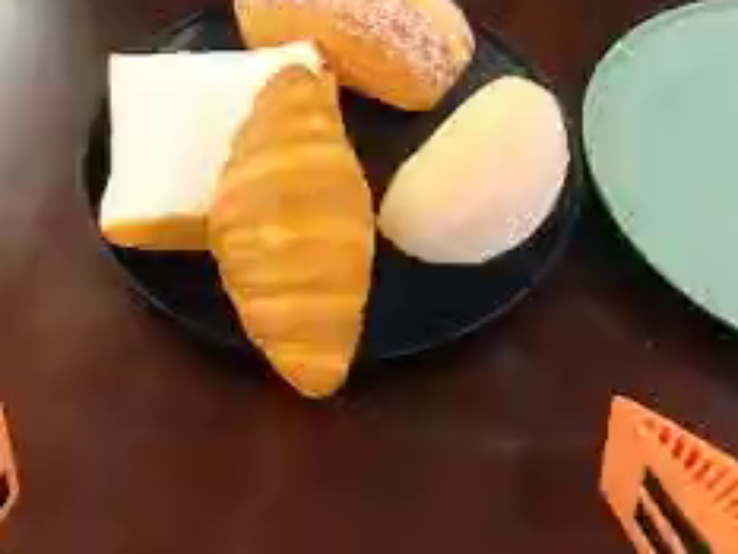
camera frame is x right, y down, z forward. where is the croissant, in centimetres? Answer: (-0.3, -1.1, 29.6)
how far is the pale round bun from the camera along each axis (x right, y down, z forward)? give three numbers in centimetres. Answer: (7.8, -4.2, 33.9)
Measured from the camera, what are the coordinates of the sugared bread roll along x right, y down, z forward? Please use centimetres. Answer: (2.3, -12.7, 39.6)
